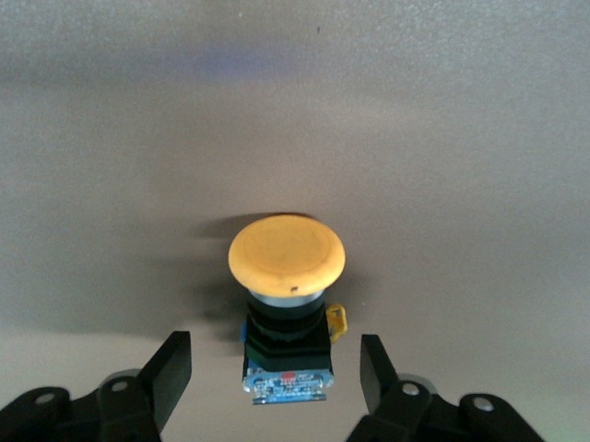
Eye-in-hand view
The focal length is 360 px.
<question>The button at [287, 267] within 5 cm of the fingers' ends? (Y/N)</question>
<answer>N</answer>
